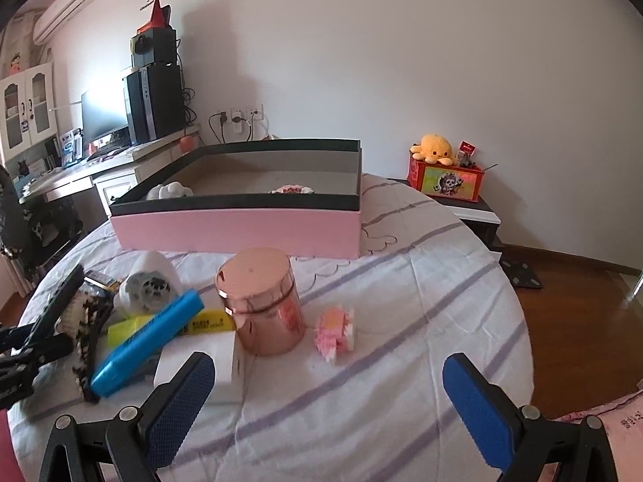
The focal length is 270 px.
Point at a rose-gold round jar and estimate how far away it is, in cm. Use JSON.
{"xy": [256, 289], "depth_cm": 13.8}
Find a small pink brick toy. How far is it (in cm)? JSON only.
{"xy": [335, 325], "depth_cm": 15.6}
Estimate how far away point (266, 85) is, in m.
1.055
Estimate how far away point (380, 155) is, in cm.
124.0
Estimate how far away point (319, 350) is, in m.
0.162
